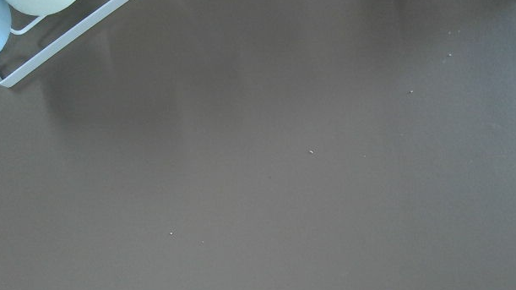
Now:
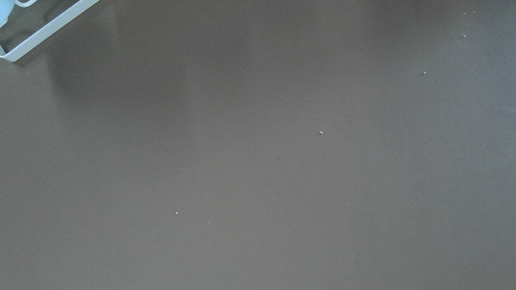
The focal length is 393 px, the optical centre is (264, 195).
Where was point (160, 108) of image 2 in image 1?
[153, 131]
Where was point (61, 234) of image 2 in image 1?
[58, 255]
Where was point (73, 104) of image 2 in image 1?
[67, 128]
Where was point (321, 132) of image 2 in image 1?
[311, 151]
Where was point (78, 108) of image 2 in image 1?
[72, 132]
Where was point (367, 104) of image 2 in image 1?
[356, 123]
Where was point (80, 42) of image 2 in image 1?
[74, 67]
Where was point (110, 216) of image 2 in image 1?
[105, 237]
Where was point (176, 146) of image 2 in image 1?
[169, 167]
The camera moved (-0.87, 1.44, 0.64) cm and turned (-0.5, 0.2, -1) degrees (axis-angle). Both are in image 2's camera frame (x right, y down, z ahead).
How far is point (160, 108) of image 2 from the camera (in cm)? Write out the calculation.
Match in image 1: (153, 131)
Lens distortion: small
Corrected for the turn = (153, 131) rotated by (0.5, -0.2, 1) degrees = (153, 125)
Parallax in y = 125 - 108 = 17 px
Pixels from centre = 125 - 195 = -70 px
Depth = (focal length · move down - pixels from centre · move ahead) / parallax = (393 · 1.44 - (-70) · 0.64) / 17 = (565.92 - (-44.8)) / 17 = 610.72 / 17 = 35.9 cm
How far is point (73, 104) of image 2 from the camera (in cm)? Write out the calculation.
Match in image 1: (67, 128)
Lens distortion: small
Corrected for the turn = (67, 128) rotated by (0.5, -0.2, 1) degrees = (66, 121)
Parallax in y = 121 - 104 = 17 px
Pixels from centre = 121 - 195 = -74 px
Depth = (focal length · move down - pixels from centre · move ahead) / parallax = (393 · 1.44 - (-74) · 0.64) / 17 = (565.92 - (-47.36)) / 17 = 613.28 / 17 = 36.1 cm
